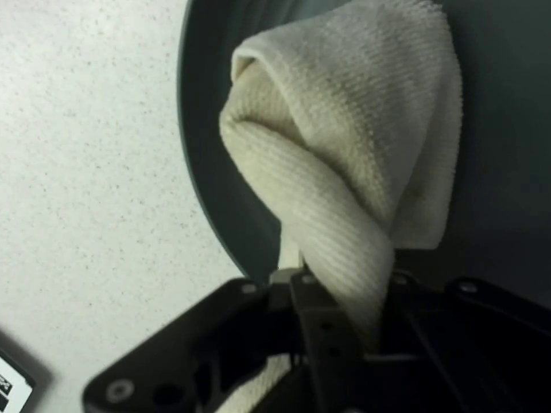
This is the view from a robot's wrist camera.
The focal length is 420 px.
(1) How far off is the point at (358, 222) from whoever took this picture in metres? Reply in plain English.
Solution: The distance from the camera to the point at (358, 222) is 0.13 meters.
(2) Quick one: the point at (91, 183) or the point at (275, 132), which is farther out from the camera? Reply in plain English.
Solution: Comparing the point at (91, 183) and the point at (275, 132), the more distant object is the point at (91, 183).
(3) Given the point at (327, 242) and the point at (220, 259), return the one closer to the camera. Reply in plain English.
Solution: Comparing the point at (327, 242) and the point at (220, 259), the smaller distance from the camera belongs to the point at (327, 242).
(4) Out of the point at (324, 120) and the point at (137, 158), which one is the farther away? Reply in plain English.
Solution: Of the point at (324, 120) and the point at (137, 158), the one farther from the camera is the point at (137, 158).
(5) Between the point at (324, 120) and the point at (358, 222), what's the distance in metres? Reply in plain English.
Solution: The distance of the point at (324, 120) from the point at (358, 222) is about 0.03 meters.
